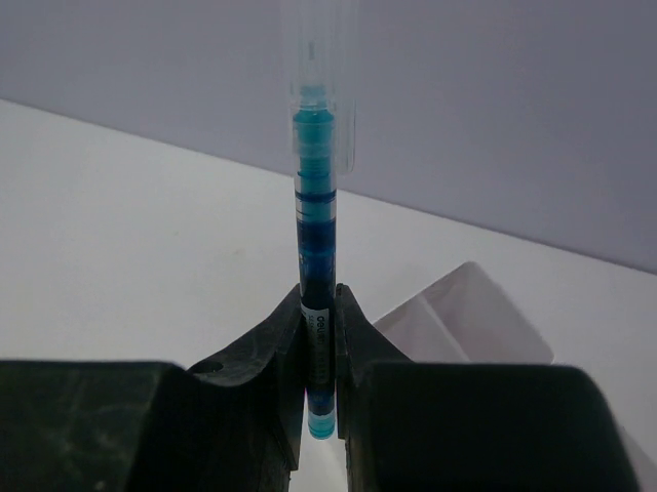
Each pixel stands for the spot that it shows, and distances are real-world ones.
Operator: dist the spot at (87, 179) to the spot at (346, 50)? Reply in plain English.
Robot: About 15.2 inches apart.
Operator: How far away does the spot at (415, 174) sit from the point where this was shot? Reply in plain English.
Robot: The depth is 19.4 inches.
Operator: How far off is the spot at (241, 97) from whoever took this picture? Reply in plain English.
Robot: Somewhere near 19.2 inches.
